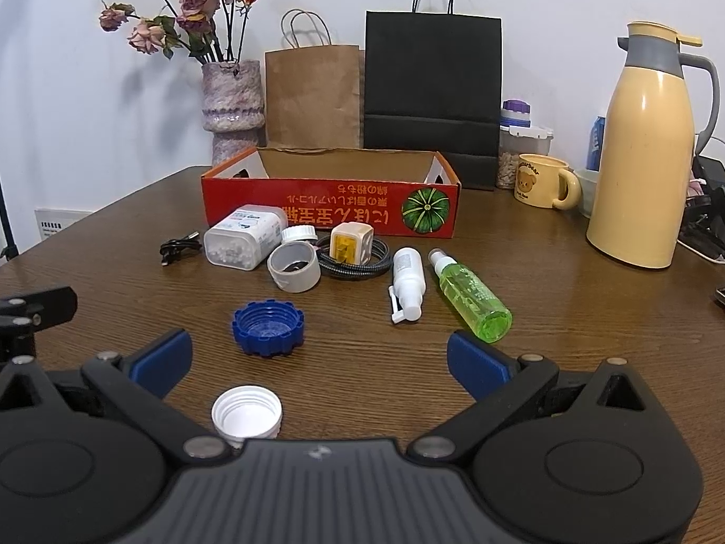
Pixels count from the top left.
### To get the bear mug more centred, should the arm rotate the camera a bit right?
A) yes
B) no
A)

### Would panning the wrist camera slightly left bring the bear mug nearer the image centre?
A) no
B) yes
A)

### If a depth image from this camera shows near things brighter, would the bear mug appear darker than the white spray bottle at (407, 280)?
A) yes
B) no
A)

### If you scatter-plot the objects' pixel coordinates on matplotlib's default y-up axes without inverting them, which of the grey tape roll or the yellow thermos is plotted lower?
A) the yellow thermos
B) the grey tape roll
A)

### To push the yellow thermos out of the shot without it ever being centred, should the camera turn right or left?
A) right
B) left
B)

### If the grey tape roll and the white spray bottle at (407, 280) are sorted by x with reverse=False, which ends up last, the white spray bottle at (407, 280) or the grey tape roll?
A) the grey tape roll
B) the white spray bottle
B)

